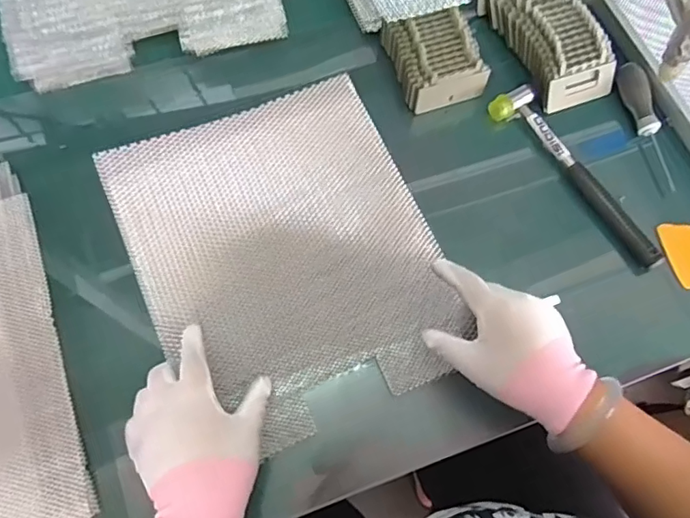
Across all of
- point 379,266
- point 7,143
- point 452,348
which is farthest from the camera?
point 7,143

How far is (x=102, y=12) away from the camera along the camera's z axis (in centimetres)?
56.8

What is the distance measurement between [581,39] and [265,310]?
1.500 ft

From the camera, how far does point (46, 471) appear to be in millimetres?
435

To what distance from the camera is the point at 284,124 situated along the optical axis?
0.560 m

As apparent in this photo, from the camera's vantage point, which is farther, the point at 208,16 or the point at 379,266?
the point at 208,16

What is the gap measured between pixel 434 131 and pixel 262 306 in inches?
12.61

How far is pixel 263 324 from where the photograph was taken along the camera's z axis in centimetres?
50.6

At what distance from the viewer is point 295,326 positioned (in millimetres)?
513

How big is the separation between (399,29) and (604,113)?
0.267m

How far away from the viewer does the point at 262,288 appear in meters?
0.517

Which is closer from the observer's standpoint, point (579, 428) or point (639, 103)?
point (579, 428)

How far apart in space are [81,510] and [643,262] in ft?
1.844

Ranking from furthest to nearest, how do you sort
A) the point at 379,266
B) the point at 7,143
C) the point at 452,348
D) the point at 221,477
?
the point at 7,143, the point at 379,266, the point at 452,348, the point at 221,477

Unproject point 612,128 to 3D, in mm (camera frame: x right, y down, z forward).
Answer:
(319, -156, 633)

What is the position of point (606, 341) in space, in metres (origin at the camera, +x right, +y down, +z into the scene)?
(0.423, 0.133, 0.860)

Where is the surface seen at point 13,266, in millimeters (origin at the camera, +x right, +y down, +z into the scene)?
(-303, 6, 496)

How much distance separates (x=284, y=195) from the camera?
542 mm

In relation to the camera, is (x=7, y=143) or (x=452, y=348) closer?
(x=452, y=348)

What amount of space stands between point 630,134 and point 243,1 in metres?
0.463

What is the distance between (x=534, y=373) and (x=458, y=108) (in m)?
0.349

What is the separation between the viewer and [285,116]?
563 millimetres

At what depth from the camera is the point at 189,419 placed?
0.413 m
